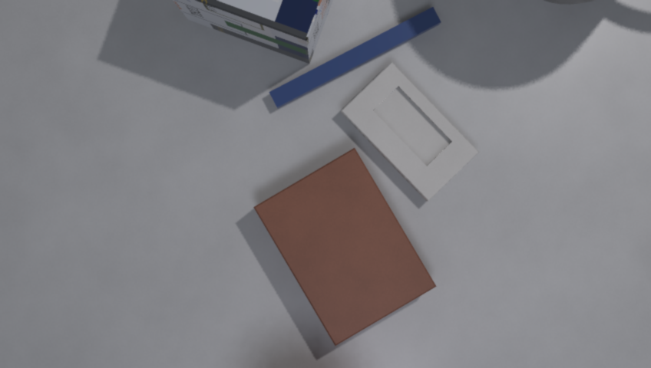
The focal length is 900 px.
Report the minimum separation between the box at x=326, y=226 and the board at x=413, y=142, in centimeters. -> 0.9 centimetres.
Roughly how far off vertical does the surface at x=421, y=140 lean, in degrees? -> 90°.
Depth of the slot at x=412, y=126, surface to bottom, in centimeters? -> 0.3 centimetres.
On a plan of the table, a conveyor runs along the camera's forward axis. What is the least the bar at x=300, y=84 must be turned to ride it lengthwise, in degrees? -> 63°.
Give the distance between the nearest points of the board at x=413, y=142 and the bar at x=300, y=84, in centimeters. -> 0.7 centimetres.
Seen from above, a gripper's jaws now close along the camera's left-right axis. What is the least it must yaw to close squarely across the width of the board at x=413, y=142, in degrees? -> 43°.
